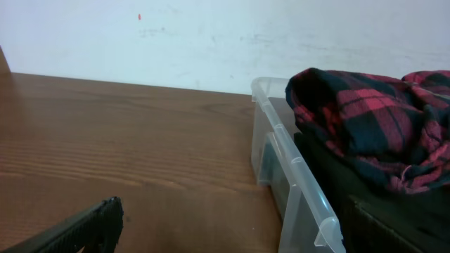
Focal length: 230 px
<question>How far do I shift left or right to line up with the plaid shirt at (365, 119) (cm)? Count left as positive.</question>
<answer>-11.8</answer>
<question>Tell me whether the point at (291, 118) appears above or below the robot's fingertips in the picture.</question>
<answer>above</answer>
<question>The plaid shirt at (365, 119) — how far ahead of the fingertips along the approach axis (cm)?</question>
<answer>10.4</answer>
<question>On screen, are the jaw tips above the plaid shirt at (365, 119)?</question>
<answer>no</answer>
